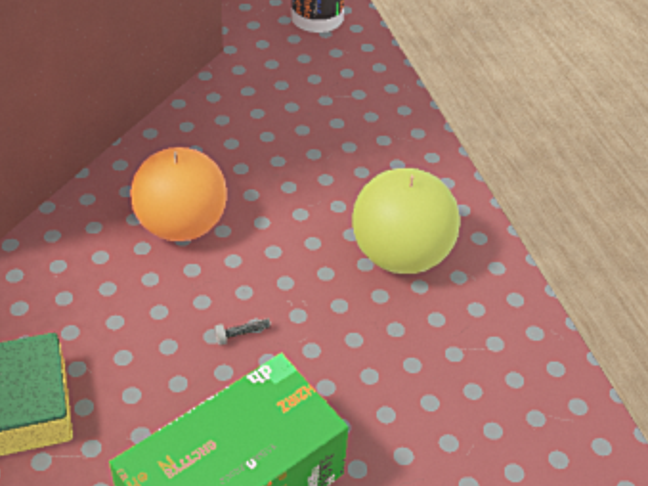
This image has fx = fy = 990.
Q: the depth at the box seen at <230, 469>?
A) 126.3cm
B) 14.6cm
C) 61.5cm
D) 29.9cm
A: C) 61.5cm
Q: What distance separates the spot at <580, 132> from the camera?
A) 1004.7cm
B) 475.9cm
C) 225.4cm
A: C) 225.4cm
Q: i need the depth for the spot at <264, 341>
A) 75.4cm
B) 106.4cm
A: A) 75.4cm
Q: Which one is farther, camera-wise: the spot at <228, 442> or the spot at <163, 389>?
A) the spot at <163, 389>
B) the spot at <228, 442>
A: A) the spot at <163, 389>
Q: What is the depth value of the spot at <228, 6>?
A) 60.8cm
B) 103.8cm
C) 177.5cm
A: B) 103.8cm
